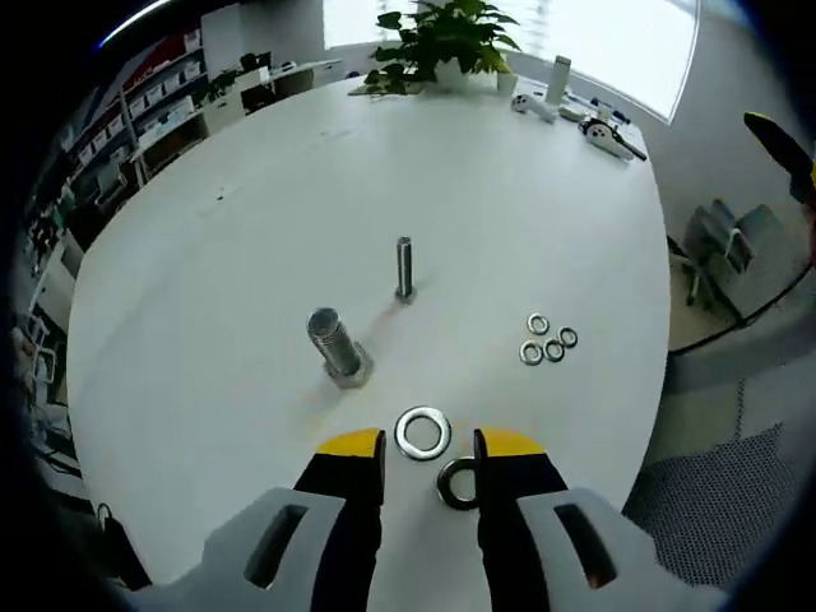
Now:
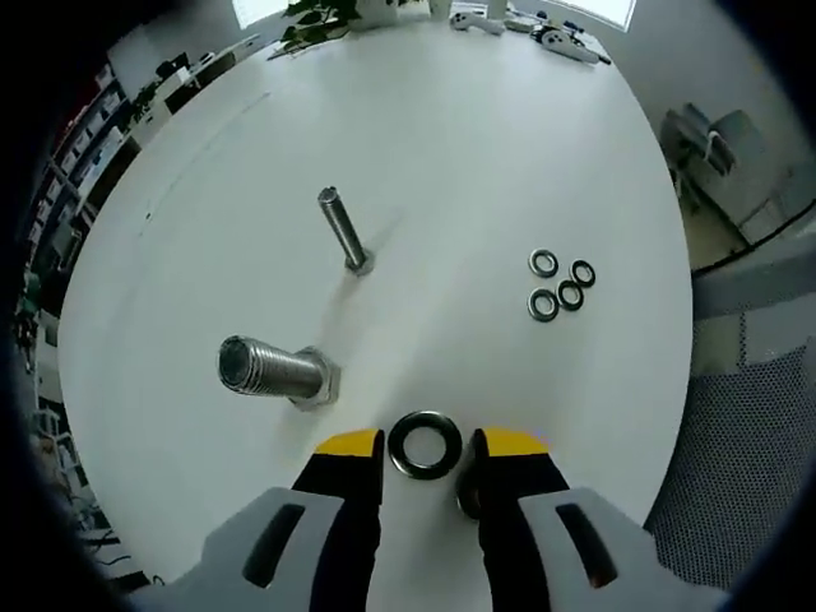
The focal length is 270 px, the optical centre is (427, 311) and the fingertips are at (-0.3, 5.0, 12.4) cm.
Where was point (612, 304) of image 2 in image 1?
[587, 364]
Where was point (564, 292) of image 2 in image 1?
[549, 348]
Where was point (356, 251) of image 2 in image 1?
[407, 285]
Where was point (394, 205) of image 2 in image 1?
[435, 255]
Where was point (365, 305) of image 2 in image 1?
[401, 327]
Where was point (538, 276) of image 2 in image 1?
[532, 332]
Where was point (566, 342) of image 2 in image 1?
[544, 384]
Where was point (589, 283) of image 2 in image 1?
[571, 345]
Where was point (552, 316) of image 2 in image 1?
[537, 363]
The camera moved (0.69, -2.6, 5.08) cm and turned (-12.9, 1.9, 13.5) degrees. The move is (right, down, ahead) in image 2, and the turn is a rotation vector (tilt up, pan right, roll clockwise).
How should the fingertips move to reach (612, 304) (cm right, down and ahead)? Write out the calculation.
In image 1: (587, 364)
Lens distortion: too large to triangulate
Depth by eye ≈ 14.3 cm
Right of the camera ≈ 11.8 cm
Down from the camera ≈ -0.5 cm
From the fingertips = (right, down, depth) - fingertips = (11.8, -0.5, 14.3) - (-0.3, 5.0, 12.4) = (12.1, -5.5, 1.9) cm
Would the fingertips close on that exact spot? no
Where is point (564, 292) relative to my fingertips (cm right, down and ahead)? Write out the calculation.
In image 1: (549, 348)
Lens distortion: too large to triangulate
Depth by eye ≈ 14.6 cm
Right of the camera ≈ 8.1 cm
Down from the camera ≈ -1.1 cm
From the fingertips = (right, down, depth) - fingertips = (8.1, -1.1, 14.6) - (-0.3, 5.0, 12.4) = (8.4, -6.1, 2.2) cm
Would the fingertips close on that exact spot? no
